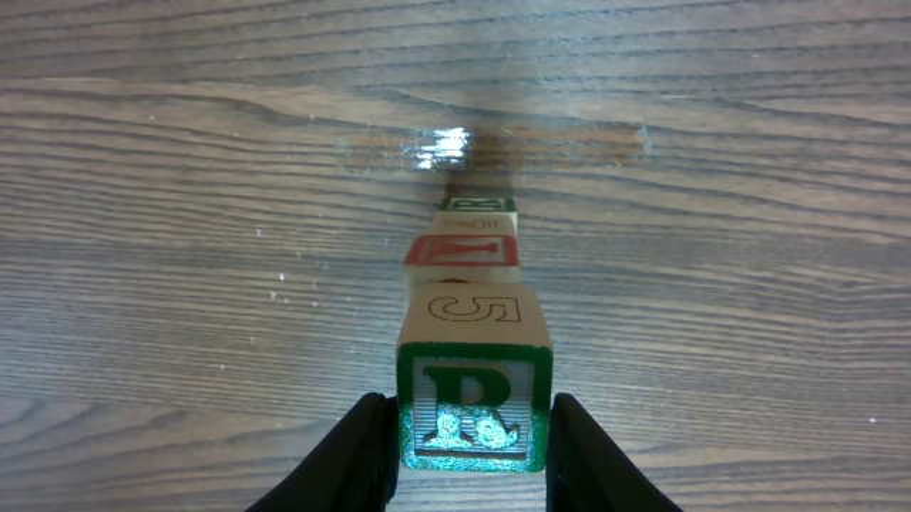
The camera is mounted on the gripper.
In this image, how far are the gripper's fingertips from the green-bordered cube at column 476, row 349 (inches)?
0.7
